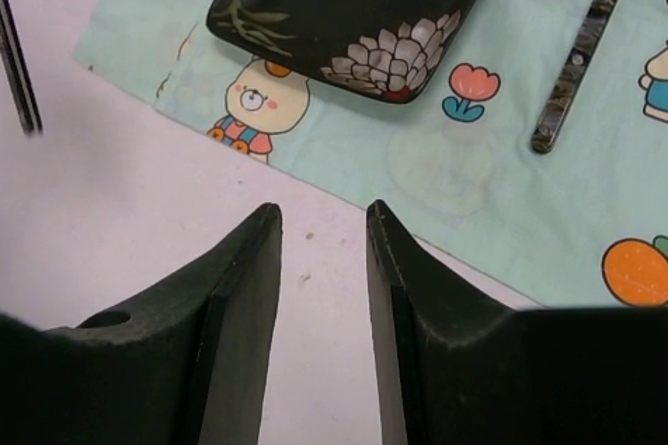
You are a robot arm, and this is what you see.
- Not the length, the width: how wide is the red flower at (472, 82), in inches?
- 0.8 inches
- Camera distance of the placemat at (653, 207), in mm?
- 285 millimeters
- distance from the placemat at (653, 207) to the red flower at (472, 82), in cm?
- 12.3 centimeters
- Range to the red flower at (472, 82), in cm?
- 34.6 centimeters
